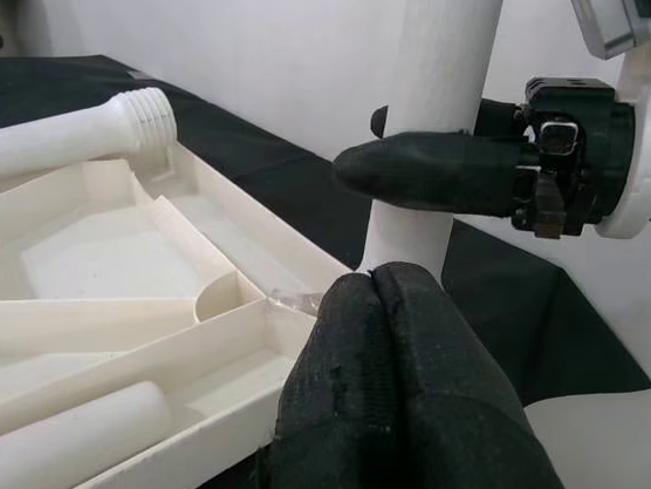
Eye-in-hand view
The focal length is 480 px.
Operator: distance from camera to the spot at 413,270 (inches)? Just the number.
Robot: 3.4
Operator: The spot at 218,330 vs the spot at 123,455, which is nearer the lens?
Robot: spot at 123,455
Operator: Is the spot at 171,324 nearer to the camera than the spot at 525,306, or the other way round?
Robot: spot at 171,324
